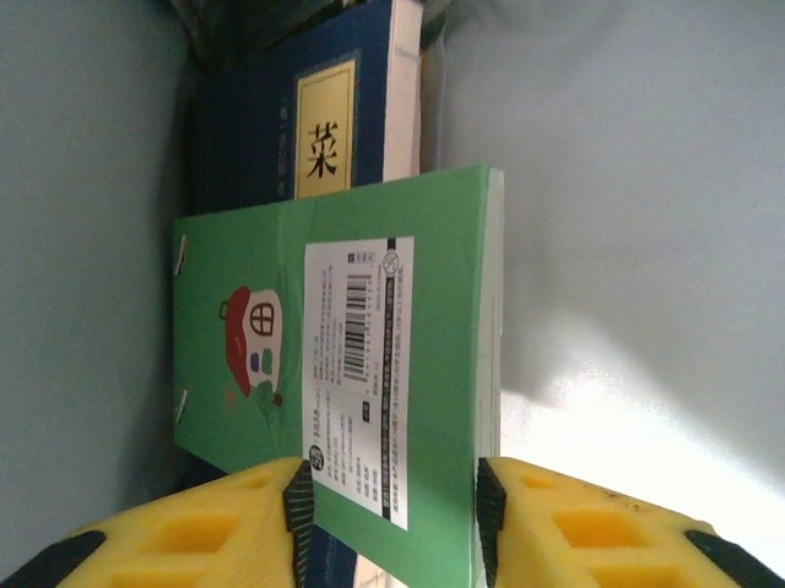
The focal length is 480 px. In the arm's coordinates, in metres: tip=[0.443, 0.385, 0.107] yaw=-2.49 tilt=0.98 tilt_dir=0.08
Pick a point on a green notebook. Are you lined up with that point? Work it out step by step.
Green notebook: at (339, 315)
Going straight down, the gripper lands at: (437, 468)
Gap right in the picture ≈ -0.030 m
Gap up in the picture ≈ 0.032 m
Picture right, in the arm's axes = (cos(yaw), sin(yaw)) = (cos(-2.49), sin(-2.49)) = (-0.795, -0.606)
Picture up, in the arm's axes = (-sin(yaw), cos(yaw)) = (0.606, -0.795)
Move = gap right · picture right + gap up · picture up = -0.030 · (-0.795, -0.606) + 0.032 · (0.606, -0.795) = (0.043, -0.007) m
Target = tip + move = (0.443, 0.385) + (0.043, -0.007) = (0.486, 0.378) m
Distance to move = √(0.043² + (-0.007)²) = 0.044 m
Lined up (within 0.02 m)? 0.044 ≥ 0.02, so no
